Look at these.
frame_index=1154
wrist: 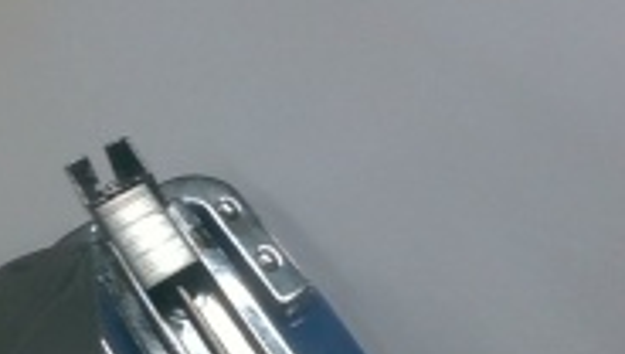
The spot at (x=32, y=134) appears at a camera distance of 21.8 cm.
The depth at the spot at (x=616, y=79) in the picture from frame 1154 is 21.7 cm.
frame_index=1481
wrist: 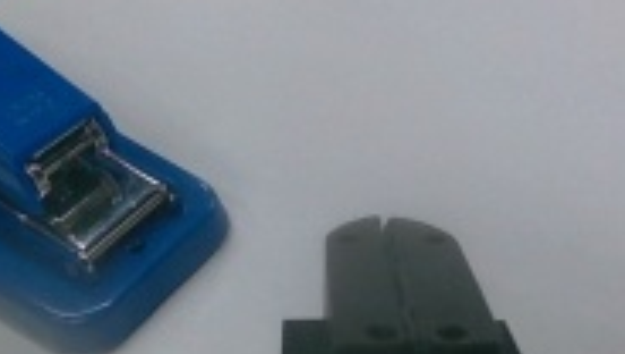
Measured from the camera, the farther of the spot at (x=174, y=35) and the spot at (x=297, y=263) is the spot at (x=174, y=35).
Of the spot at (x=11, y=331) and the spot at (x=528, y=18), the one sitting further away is the spot at (x=528, y=18).
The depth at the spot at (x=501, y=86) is 20.8 cm.
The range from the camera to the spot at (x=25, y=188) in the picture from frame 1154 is 20.6 cm.
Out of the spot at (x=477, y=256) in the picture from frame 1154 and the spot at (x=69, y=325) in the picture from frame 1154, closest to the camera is the spot at (x=69, y=325) in the picture from frame 1154.
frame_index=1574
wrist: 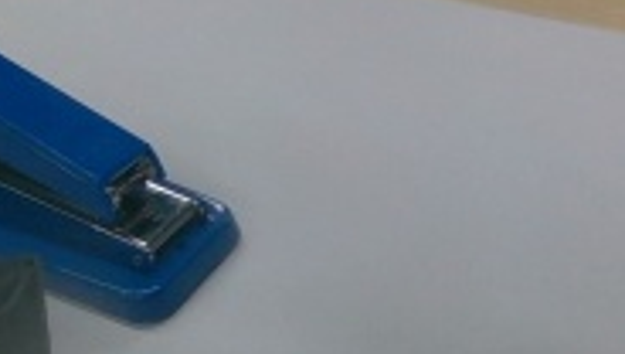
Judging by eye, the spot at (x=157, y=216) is 21.8 cm from the camera.
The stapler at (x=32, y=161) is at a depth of 21.4 cm.
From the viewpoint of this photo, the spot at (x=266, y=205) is 25.0 cm away.
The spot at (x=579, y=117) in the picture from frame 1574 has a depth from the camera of 28.4 cm.
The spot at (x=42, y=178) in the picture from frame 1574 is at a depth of 21.5 cm.
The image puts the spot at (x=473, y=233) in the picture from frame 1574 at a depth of 23.5 cm.
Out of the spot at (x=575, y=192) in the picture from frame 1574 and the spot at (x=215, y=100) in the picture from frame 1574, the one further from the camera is the spot at (x=215, y=100) in the picture from frame 1574.
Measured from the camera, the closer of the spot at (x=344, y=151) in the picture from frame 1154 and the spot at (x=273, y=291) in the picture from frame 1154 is the spot at (x=273, y=291) in the picture from frame 1154.
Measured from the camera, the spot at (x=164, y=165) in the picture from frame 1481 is 17.6 cm away.
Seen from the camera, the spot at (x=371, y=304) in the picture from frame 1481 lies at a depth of 8.0 cm.
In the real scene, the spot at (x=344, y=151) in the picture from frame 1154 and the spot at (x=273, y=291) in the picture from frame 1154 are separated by 5.8 cm, point to point.
